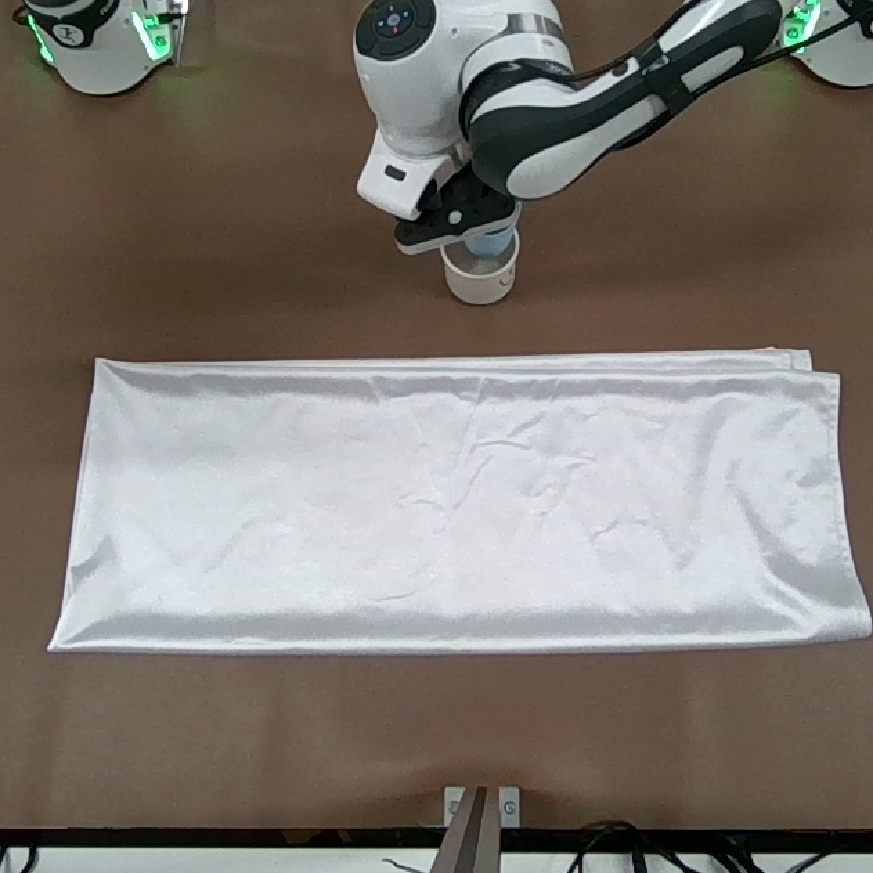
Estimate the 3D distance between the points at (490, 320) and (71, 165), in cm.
61.3
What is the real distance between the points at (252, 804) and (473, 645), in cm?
28.3
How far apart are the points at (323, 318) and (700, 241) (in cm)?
49.6
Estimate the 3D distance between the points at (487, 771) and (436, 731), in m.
0.067
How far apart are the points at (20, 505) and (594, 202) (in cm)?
80.5
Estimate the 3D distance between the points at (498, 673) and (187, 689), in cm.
34.4
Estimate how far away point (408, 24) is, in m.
0.697
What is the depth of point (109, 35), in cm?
120.3
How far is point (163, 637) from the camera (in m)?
1.008
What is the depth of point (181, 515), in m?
1.067
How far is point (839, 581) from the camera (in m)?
1.007
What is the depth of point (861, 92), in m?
1.250
